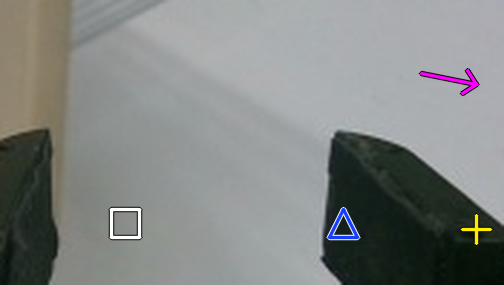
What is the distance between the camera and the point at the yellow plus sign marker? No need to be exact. 3 inches.
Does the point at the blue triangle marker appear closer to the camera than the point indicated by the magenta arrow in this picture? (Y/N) Y.
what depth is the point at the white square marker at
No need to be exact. 10 inches.
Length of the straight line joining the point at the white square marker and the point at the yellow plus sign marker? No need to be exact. 7 inches.
